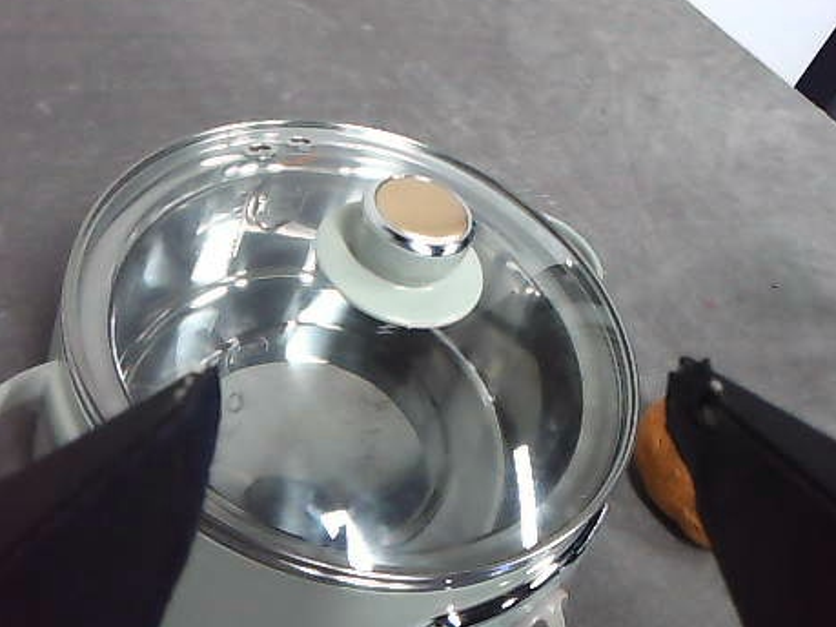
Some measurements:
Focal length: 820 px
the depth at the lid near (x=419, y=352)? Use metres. 0.447 metres
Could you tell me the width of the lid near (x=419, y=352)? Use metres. 0.229 metres
